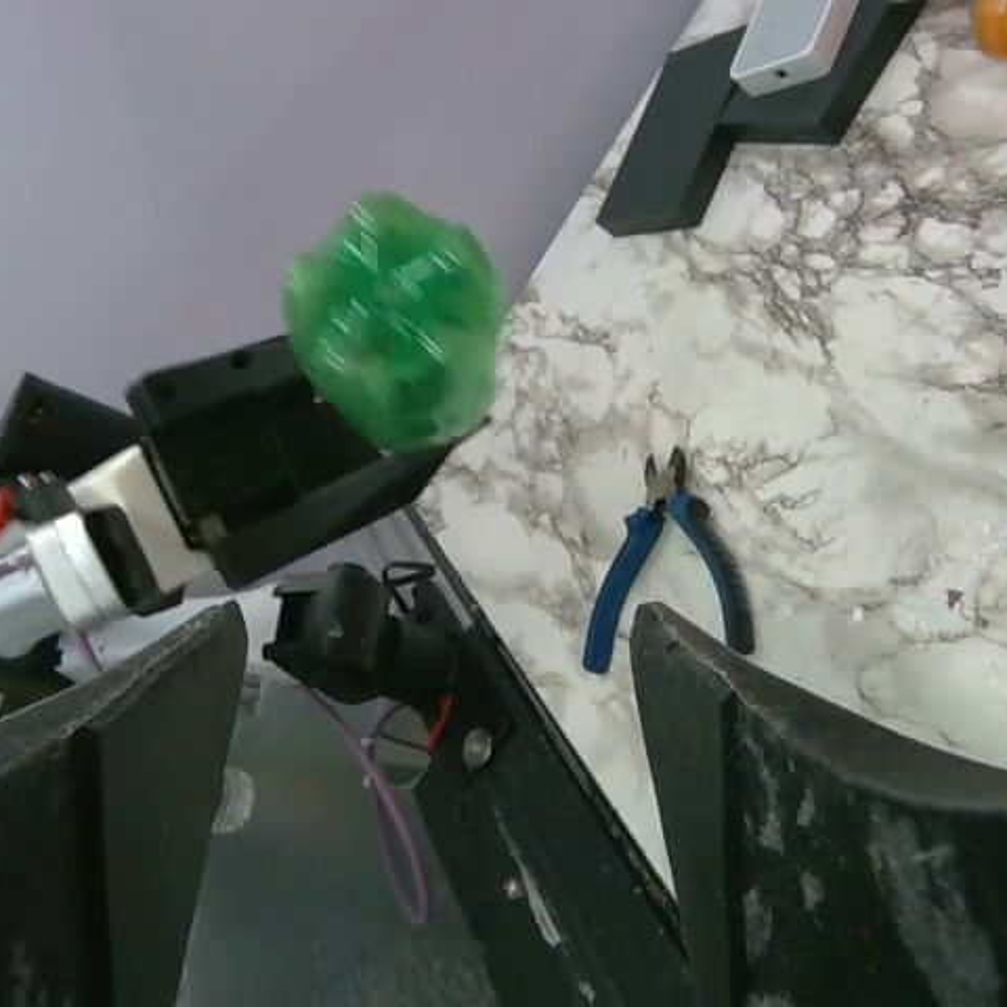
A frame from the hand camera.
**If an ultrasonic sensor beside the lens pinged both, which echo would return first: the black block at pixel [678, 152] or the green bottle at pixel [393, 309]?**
the green bottle

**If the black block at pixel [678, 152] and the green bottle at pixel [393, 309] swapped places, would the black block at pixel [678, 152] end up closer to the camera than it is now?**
yes

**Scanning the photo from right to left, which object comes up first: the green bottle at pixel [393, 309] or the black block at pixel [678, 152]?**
the black block

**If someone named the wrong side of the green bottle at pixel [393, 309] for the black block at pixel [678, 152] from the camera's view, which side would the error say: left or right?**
left

